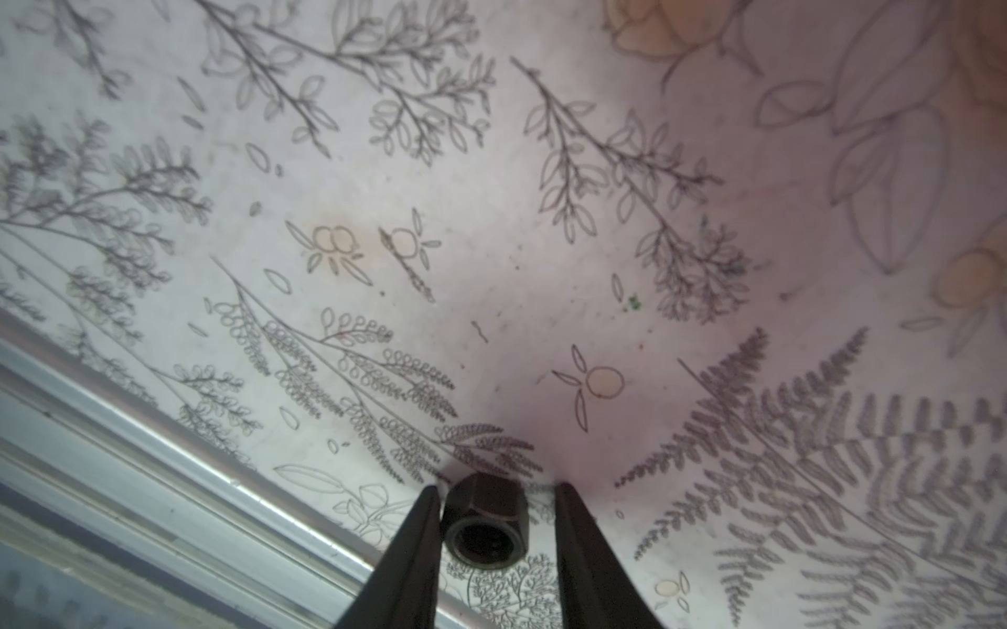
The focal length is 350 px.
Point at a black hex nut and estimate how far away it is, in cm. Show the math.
Location: (484, 522)
Opposite edges: (484, 473), (484, 568)
Size in pixels = 568 − 473 = 95 px
Actual size ≈ 2.4 cm
Depth = focal length × actual size / size in pixels = 350 × 2.4 / 95 = 8.8 cm
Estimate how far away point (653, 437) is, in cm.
8.6
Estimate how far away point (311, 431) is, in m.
0.096
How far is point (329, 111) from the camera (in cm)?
6.4
